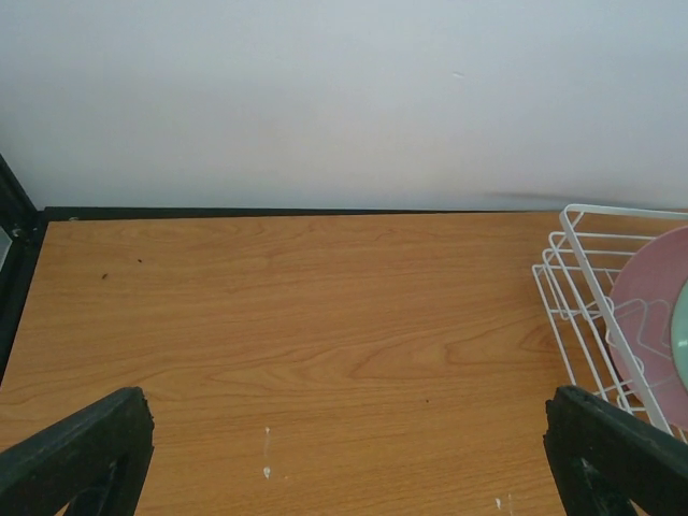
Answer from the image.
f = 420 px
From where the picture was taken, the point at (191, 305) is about 0.43 metres away.
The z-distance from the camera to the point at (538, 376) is 0.45 metres.
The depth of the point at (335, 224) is 0.53 metres.
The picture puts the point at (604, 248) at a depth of 0.58 metres.
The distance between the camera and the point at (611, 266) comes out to 0.56 metres.
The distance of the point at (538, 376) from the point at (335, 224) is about 0.29 metres.
